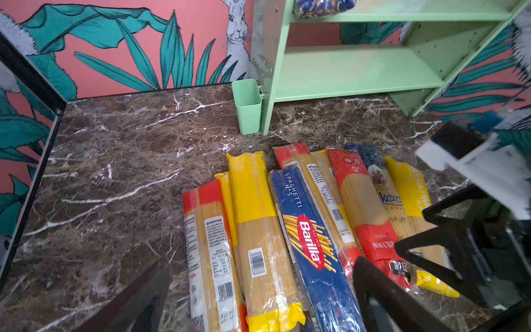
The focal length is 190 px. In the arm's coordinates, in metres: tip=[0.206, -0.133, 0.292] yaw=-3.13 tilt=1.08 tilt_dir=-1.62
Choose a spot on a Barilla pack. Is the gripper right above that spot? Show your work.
Barilla pack: at (321, 275)
Going straight down, the gripper lands at: (242, 289)
Offset right in the picture ~ 0.119 m
Offset up in the picture ~ 0.014 m
Picture right, in the arm's axes = (cos(yaw), sin(yaw)) = (cos(-3.13), sin(-3.13)) = (-1.000, -0.012)
Picture up, in the arm's axes = (-sin(yaw), cos(yaw)) = (0.012, -1.000)
Move = offset right * picture right + offset up * picture up = 0.119 * (-1.000, -0.012) + 0.014 * (0.012, -1.000) = (-0.119, -0.015) m
Target = tip + move = (0.206, -0.133) + (-0.119, -0.015) = (0.087, -0.148) m
Distance to move = sqrt((-0.119)**2 + (-0.015)**2) = 0.120 m
Lined up (within 0.02 m)? 0.120 >= 0.02, so no
